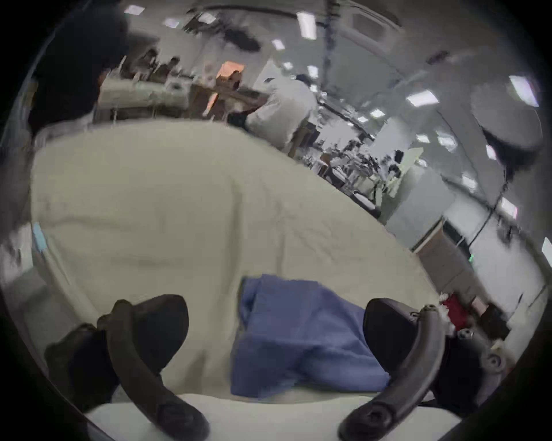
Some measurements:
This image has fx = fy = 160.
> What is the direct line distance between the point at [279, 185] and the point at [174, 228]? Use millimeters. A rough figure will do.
389 mm.
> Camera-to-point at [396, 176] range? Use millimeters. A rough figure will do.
2460 mm.
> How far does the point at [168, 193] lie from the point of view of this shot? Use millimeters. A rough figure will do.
250 mm.
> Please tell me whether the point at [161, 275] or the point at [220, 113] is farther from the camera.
The point at [220, 113].
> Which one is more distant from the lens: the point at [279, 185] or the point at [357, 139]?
The point at [357, 139].
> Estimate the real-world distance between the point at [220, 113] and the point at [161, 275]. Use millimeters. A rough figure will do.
2770 mm.
